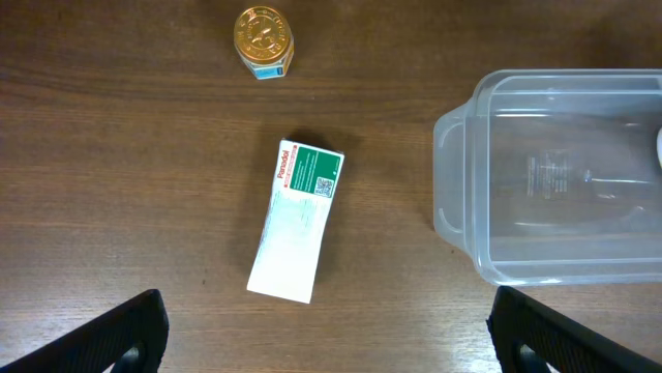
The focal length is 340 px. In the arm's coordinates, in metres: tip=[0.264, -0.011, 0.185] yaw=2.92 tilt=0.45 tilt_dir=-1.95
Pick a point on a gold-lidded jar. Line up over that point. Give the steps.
Gold-lidded jar: pixel (263, 32)
Where the gripper would land: (314, 227)
Gap right in the picture ≈ -0.038 m
Gap up in the picture ≈ 0.140 m
Picture right, in the arm's axes = (cos(yaw), sin(yaw)) = (cos(2.92), sin(2.92)) = (-0.976, 0.220)
Picture up, in the arm's axes = (-sin(yaw), cos(yaw)) = (-0.220, -0.976)
Move = gap right × picture right + gap up × picture up = -0.038 × (-0.976, 0.220) + 0.140 × (-0.220, -0.976) = (0.006, -0.145) m
New position = tip + move = (0.264, -0.011) + (0.006, -0.145) = (0.270, -0.156) m
Distance to move = √(0.006² + (-0.145)²) = 0.145 m
Lined up to begin with (within 0.02 m)? 0.145 ≥ 0.02, so no
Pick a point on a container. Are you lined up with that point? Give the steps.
Container: pixel (548, 171)
Where the gripper would land: (314, 227)
Gap right in the picture ≈ 0.218 m
Gap up in the picture ≈ 0.049 m
Picture right, in the arm's axes = (cos(yaw), sin(yaw)) = (cos(2.92), sin(2.92)) = (-0.976, 0.220)
Picture up, in the arm's axes = (-sin(yaw), cos(yaw)) = (-0.220, -0.976)
Move = gap right × picture right + gap up × picture up = 0.218 × (-0.976, 0.220) + 0.049 × (-0.220, -0.976) = (-0.224, 0.000) m
New position = tip + move = (0.264, -0.011) + (-0.224, 0.000) = (0.040, -0.011) m
Distance to move = √((-0.224)² + 0.000²) = 0.224 m
Lined up (within 0.02 m)? 0.224 ≥ 0.02, so no
